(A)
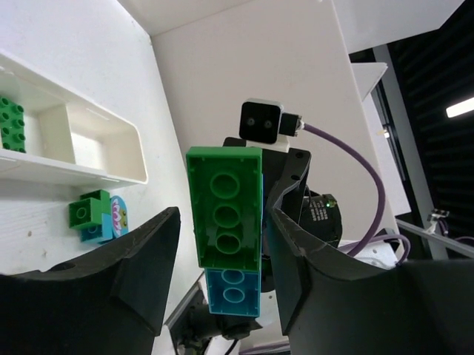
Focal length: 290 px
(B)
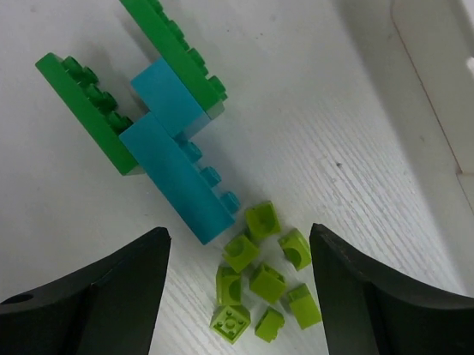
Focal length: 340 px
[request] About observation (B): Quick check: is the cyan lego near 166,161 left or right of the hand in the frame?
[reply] left
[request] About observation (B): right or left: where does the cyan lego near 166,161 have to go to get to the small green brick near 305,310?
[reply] right
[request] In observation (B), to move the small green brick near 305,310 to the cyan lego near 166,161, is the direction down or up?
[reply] up
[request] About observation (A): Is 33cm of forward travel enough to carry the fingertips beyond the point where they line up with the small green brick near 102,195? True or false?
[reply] true
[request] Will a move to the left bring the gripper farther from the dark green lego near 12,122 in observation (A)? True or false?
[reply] false
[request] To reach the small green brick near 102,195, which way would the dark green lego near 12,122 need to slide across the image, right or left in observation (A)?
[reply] right
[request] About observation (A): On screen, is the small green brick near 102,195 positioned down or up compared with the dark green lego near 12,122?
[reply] down
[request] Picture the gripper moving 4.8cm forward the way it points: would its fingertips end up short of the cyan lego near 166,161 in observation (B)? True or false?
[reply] false
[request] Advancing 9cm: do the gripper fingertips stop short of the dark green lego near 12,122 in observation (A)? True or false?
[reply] true
